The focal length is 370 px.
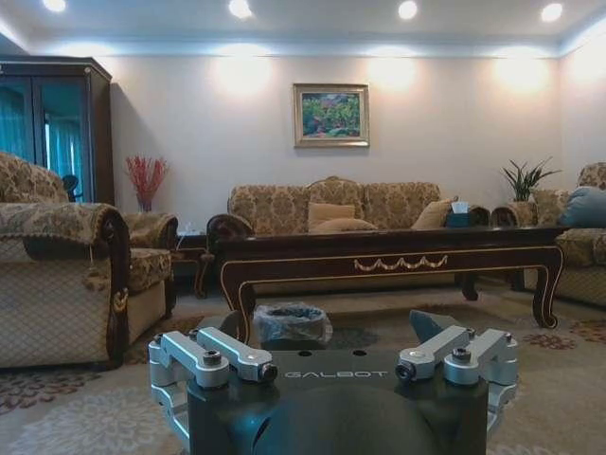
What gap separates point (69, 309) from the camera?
1.478 m

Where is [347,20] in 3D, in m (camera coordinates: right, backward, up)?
(0.395, -3.727, 2.151)

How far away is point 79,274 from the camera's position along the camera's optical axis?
146.1 centimetres

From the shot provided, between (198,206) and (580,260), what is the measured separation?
10.514ft

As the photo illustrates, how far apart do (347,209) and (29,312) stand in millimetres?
2667

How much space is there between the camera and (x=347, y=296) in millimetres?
2944

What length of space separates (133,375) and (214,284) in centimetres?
173.5

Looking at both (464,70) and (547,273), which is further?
(464,70)

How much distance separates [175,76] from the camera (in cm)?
380.0

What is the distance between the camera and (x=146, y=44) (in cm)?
376.5

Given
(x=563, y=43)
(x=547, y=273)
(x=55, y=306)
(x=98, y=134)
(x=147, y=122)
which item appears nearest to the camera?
(x=55, y=306)

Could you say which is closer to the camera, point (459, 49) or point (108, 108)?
point (108, 108)

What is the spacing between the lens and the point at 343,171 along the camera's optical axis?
399.6cm

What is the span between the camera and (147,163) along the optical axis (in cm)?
374.9

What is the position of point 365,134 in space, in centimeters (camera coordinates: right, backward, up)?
(60.6, -400.6, 108.0)

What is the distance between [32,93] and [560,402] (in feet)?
13.790

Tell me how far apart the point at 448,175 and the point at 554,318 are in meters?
2.466

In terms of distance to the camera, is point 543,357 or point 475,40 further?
point 475,40

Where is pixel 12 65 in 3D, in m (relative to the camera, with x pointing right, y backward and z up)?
(-2.570, -3.215, 1.475)

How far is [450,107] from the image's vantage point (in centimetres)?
411.8

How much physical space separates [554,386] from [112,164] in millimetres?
3896

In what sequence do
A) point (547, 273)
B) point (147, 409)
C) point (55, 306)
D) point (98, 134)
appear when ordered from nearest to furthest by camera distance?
point (147, 409)
point (55, 306)
point (547, 273)
point (98, 134)

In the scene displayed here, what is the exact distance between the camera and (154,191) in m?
3.675
